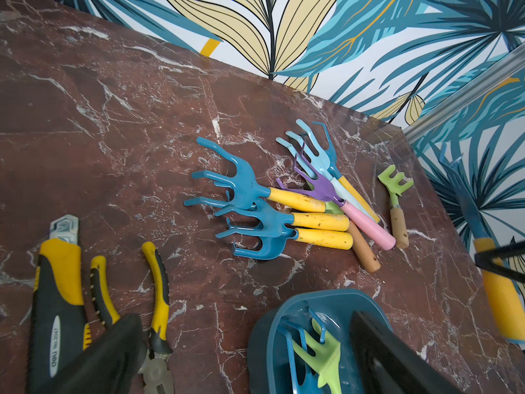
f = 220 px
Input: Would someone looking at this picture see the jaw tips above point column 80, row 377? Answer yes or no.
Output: Yes.
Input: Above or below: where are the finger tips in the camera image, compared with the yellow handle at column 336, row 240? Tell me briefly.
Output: The finger tips appear below the yellow handle at column 336, row 240 in the camera image.
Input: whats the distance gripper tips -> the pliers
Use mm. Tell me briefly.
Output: The pliers lie roughly 143 mm from the fingertips.
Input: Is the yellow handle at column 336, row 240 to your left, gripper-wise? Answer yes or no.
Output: no
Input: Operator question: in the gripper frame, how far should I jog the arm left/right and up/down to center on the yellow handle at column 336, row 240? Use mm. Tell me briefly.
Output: Shift 138 mm right and 118 mm down.
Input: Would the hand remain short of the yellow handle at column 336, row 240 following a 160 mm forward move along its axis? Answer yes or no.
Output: yes
